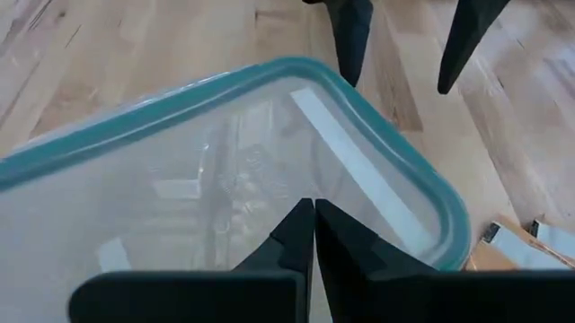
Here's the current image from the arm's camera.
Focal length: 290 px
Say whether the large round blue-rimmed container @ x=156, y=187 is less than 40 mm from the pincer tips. No
